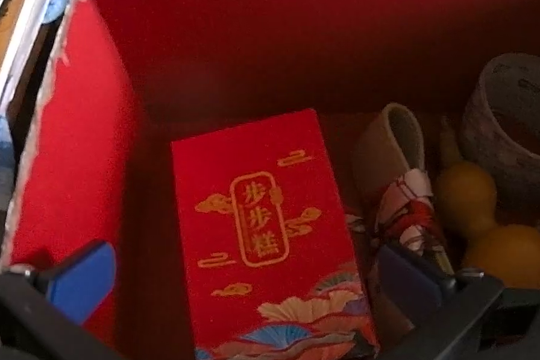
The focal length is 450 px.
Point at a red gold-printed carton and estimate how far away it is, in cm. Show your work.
Pixel: (268, 237)
Edge pixels: (183, 267), (349, 230)
Span in pixels = √((349 − 183)² + (267 − 230)²) = 170 px
Physical span ≈ 8.0 cm
Depth = focal length × physical span / span in pixels = 450 × 8.0 / 170 = 21.2 cm
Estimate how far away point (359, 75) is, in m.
0.264
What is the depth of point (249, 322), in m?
0.190
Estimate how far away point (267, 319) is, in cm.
19.0
